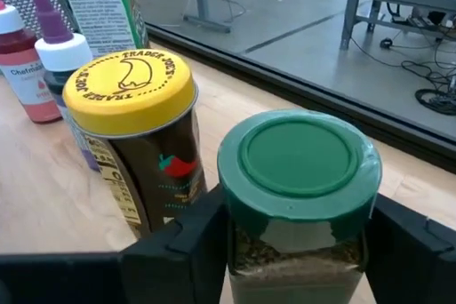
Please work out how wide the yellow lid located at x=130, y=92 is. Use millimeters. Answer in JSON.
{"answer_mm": 44}
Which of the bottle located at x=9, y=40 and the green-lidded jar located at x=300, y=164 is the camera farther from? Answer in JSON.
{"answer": "bottle"}
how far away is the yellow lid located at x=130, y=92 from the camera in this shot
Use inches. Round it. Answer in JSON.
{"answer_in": 4}
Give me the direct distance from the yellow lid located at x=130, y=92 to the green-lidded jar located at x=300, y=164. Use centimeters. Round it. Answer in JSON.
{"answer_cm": 7}
